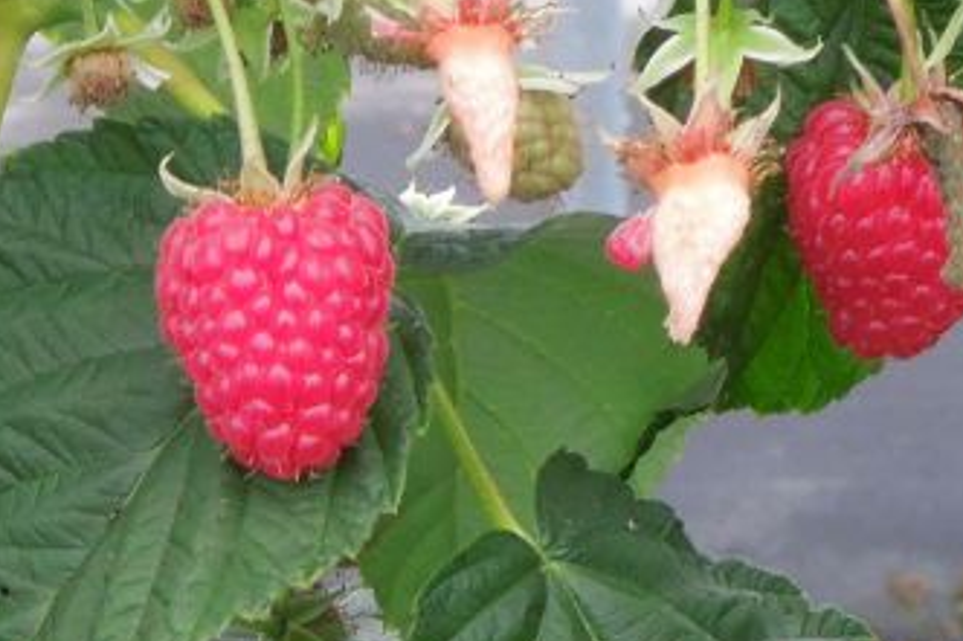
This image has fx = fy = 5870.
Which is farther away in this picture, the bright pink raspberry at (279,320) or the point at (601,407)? the point at (601,407)
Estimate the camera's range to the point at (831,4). ~0.555 m
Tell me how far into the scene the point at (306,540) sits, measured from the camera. ~0.534 m
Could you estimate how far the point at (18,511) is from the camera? ~0.552 m
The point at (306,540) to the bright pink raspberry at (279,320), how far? ~0.021 m
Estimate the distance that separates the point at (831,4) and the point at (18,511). ~0.090 m
